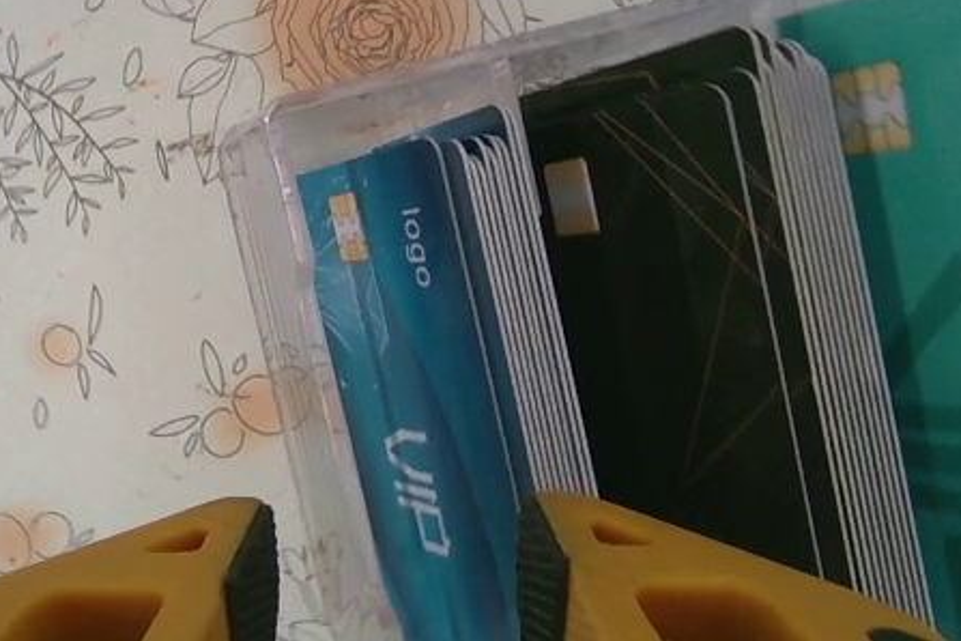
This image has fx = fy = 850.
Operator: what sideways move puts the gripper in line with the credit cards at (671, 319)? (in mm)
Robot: right by 36 mm
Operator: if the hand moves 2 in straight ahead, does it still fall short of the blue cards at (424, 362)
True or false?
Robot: false
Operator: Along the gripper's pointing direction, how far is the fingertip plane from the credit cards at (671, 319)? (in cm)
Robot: approx. 2.7 cm
